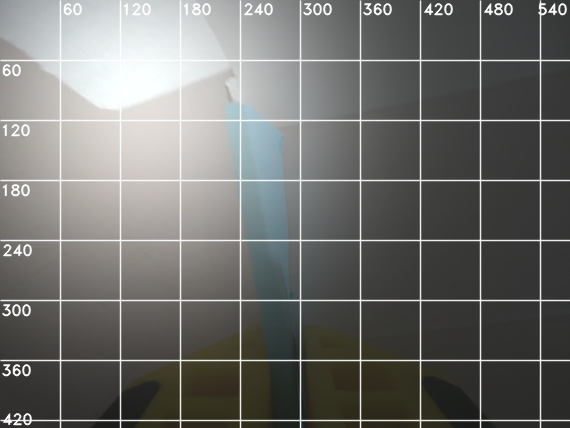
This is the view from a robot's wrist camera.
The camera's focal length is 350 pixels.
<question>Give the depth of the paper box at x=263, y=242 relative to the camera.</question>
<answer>About 0.075 m from the camera.</answer>
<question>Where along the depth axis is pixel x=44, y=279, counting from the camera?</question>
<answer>It's about 0.111 m away.</answer>
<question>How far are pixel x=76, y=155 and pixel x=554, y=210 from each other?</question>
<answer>~0.141 m</answer>
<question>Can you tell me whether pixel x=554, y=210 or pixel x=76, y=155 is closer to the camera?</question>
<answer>Pixel x=554, y=210 sits closer.</answer>
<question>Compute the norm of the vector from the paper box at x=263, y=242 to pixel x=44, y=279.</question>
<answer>About 0.082 m apart.</answer>
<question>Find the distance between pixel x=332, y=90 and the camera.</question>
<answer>Maybe 0.101 m.</answer>
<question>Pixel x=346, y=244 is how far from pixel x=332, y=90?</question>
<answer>Looks like 0.044 m.</answer>
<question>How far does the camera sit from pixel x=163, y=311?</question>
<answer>Roughly 0.104 m.</answer>
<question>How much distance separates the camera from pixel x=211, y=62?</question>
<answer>About 0.107 m from the camera.</answer>
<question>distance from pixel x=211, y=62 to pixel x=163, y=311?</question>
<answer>That's roughly 0.077 m.</answer>
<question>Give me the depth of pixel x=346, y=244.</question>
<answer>The camera is 0.098 m from pixel x=346, y=244.</answer>
